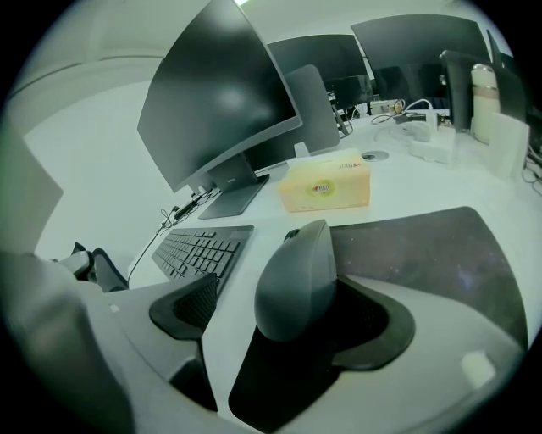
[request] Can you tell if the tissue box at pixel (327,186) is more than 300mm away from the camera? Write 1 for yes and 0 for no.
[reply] 0
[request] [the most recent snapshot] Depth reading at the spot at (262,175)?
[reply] Approximately 426mm.
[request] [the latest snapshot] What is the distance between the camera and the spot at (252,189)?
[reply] 340mm or so.
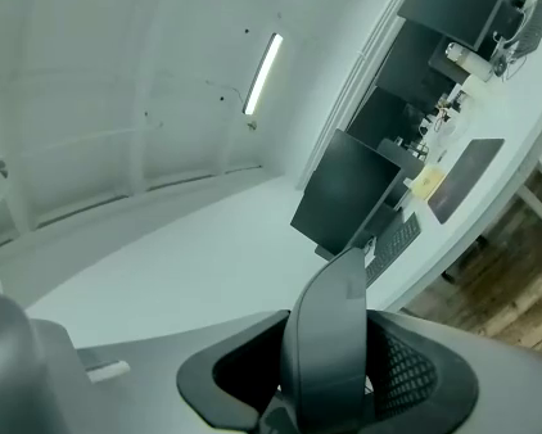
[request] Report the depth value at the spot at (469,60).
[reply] Close to 356mm.
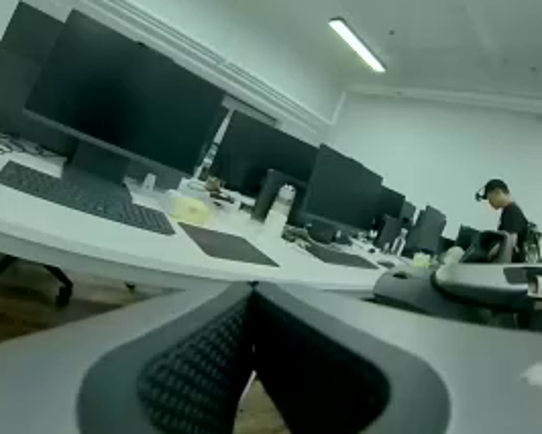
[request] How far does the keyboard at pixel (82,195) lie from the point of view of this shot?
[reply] That's 644mm.
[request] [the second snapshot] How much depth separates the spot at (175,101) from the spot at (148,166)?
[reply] Approximately 367mm.
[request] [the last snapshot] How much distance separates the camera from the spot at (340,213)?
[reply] It's about 1449mm away.
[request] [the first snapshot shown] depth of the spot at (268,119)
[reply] Somewhere near 178mm.
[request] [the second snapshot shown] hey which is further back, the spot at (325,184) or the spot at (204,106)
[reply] The spot at (204,106).
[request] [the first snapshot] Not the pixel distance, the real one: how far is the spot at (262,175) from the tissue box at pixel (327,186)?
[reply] Looks like 312mm.
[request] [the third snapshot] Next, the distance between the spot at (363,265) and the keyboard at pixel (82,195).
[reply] Just about 1184mm.
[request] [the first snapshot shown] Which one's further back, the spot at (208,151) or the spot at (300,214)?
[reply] The spot at (208,151) is further away.
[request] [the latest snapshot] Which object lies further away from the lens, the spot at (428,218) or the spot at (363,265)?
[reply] That would be the spot at (428,218).
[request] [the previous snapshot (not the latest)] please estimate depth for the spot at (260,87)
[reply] Approximately 2507mm.
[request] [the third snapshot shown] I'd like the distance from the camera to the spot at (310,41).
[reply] It's about 4306mm away.
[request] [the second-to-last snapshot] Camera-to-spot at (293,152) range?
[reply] Roughly 3987mm.
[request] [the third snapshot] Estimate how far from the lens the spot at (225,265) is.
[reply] Estimated at 729mm.
